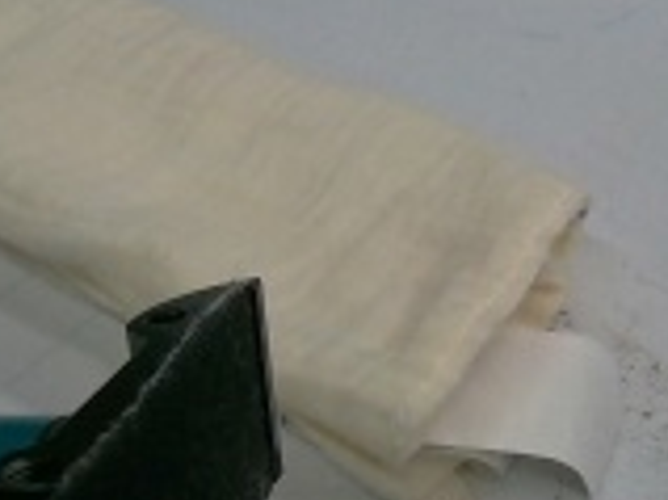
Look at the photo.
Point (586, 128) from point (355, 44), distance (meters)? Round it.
~0.07m
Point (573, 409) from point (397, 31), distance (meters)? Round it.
~0.14m
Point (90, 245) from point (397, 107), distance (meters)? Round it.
~0.07m
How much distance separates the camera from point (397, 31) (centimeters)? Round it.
~26cm
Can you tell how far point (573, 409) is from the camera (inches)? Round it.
~6in
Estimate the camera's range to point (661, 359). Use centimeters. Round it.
~17cm
